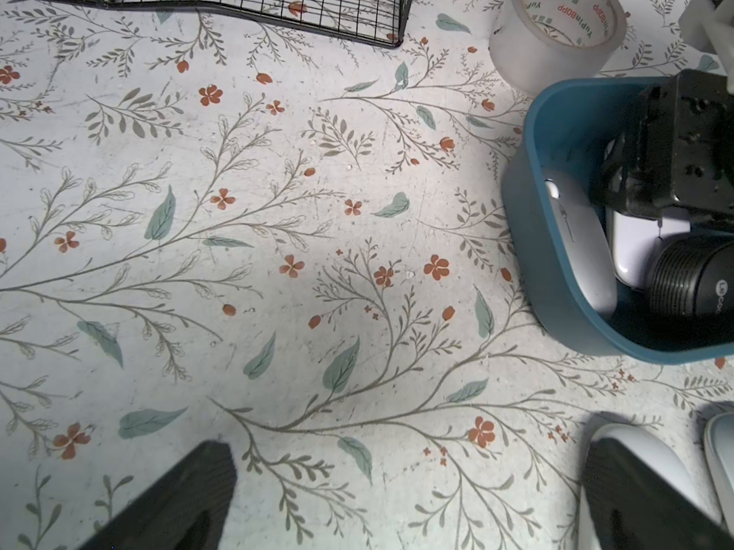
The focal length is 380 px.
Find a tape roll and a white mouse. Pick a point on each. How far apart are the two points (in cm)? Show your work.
Tape roll: pixel (562, 21), depth ≈ 33.5 cm
White mouse: pixel (640, 437), depth ≈ 21.4 cm
Offset in the image plane ≈ 29.0 cm
Depth offset = 33.5 - 21.4 = 12.1 cm
Total distance = √(offset in the image plane² + depth offset²) = √(29.0² + 12.1²) = 31.4 cm
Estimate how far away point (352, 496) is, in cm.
19.6
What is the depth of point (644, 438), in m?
0.21
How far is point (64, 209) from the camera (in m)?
0.22
